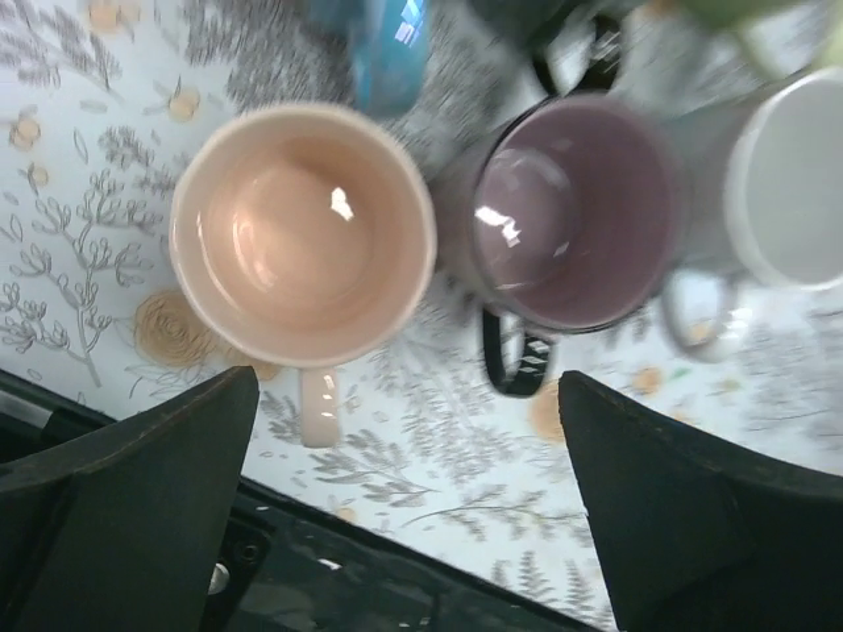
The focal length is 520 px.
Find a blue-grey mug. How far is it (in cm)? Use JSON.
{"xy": [385, 32], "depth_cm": 16.4}
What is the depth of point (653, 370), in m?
0.311
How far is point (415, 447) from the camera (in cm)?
29.0
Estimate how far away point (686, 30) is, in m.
0.276
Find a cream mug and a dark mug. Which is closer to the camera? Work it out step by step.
Cream mug: pixel (303, 233), depth ≈ 18.9 cm
Dark mug: pixel (557, 210), depth ≈ 27.2 cm
Compare the depths: 18.9 < 27.2
Closer to the camera: cream mug
